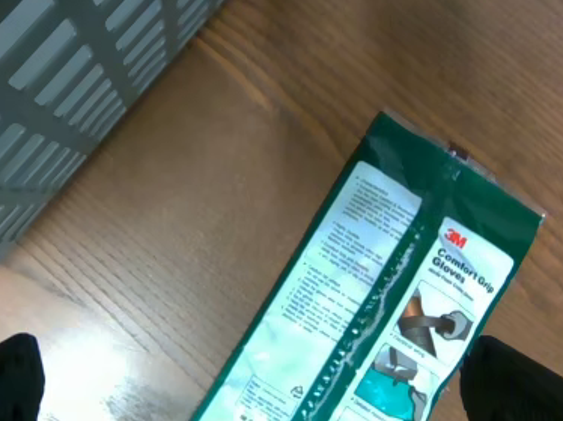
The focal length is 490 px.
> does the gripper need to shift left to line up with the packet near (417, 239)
No.
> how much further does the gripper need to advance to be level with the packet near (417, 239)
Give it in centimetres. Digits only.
21.2
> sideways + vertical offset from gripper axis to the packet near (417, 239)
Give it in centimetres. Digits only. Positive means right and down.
[11.5, 10.3]
